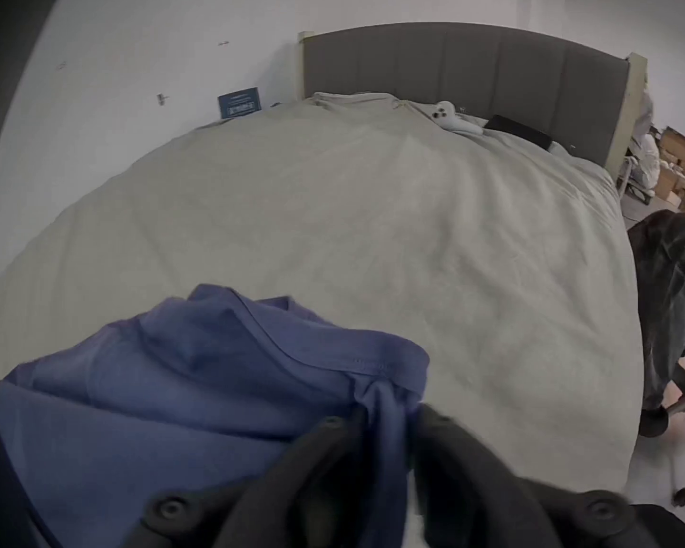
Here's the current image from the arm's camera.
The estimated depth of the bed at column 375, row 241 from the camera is 237 mm.
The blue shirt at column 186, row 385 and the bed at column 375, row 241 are 183 mm apart.
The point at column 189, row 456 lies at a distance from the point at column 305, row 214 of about 234 mm.
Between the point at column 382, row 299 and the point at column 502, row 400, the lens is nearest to the point at column 502, row 400.
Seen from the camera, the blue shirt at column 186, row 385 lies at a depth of 130 mm.
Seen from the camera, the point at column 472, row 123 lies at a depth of 504 mm.
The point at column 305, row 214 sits 277 mm from the camera.
